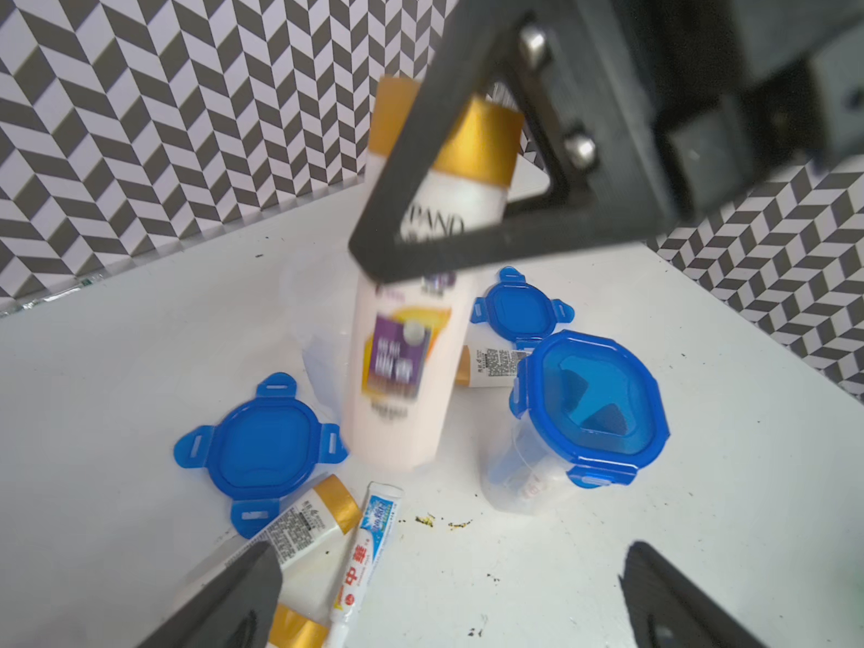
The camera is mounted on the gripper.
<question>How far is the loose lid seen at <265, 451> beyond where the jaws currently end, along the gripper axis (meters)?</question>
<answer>Estimated 0.168 meters.</answer>
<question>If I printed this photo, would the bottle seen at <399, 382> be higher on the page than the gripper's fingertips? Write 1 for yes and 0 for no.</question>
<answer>1.</answer>
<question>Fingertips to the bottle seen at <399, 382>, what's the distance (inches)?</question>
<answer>Roughly 2.0 inches.</answer>
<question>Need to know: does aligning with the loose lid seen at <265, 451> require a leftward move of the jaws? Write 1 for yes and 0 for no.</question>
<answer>1</answer>
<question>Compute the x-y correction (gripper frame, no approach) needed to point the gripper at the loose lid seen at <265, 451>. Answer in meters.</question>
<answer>It's 0.138 meters to the left and 0.123 meters down in the gripper's frame.</answer>
